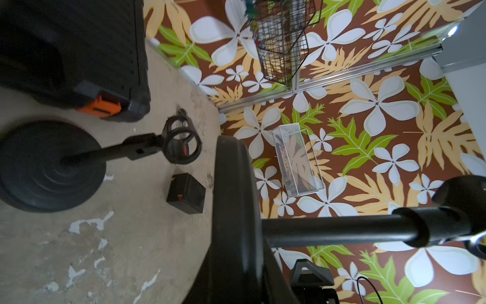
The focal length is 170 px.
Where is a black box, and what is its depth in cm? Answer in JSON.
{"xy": [186, 194], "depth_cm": 41.2}
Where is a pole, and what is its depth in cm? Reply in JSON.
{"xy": [357, 229], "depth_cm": 10.9}
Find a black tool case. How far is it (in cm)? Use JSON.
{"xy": [73, 56], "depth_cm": 20.0}
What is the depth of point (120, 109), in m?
0.262
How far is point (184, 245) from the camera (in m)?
0.447
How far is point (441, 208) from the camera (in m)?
0.126
